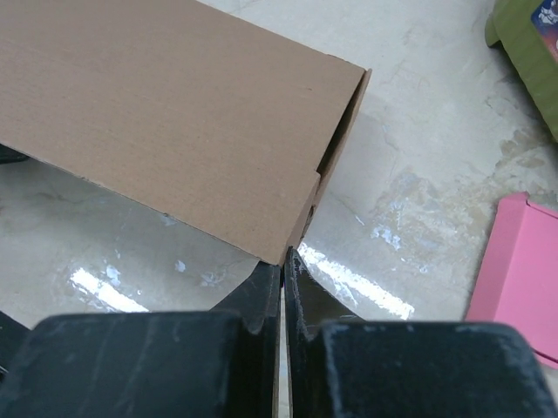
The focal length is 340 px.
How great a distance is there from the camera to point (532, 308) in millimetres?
284

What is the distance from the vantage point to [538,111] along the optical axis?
1.171ft

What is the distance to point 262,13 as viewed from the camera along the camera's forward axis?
1.208 ft

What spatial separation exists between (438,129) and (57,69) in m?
0.323

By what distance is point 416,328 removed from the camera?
3.3cm

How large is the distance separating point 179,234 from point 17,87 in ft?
0.551

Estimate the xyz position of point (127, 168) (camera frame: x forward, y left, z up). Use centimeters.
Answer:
(15.3, 7.1, 2.1)

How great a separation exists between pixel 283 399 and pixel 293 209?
79mm

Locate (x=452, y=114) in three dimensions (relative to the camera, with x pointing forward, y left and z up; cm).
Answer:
(35.2, -17.3, 10.3)

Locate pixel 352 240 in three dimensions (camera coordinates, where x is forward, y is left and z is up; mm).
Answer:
(317, -62, -24)

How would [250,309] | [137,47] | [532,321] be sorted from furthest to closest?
1. [532,321]
2. [137,47]
3. [250,309]

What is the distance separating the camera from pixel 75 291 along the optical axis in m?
0.295

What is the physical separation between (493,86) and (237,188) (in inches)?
13.53

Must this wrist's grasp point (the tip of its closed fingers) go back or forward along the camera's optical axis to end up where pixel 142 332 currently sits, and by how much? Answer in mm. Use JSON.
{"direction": "back", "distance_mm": 117}

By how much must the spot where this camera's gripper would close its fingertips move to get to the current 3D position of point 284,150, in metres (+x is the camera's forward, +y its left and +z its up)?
(0.022, -0.001, 0.050)

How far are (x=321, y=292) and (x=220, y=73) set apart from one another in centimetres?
15.4

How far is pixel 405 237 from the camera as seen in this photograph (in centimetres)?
32.0

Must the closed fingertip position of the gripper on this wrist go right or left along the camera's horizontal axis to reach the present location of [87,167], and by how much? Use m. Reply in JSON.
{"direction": "left", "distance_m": 0.087}

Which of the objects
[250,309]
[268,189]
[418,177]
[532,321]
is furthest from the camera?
[418,177]

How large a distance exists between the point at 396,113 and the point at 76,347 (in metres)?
0.362

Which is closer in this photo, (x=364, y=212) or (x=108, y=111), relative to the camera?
(x=108, y=111)

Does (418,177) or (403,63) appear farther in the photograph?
(403,63)

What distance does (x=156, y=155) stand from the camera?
0.519 ft

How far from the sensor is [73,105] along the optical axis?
0.551 ft

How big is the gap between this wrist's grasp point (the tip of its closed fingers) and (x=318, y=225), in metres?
0.172

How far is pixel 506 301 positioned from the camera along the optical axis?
28.4 cm

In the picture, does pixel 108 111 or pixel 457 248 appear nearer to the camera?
pixel 108 111
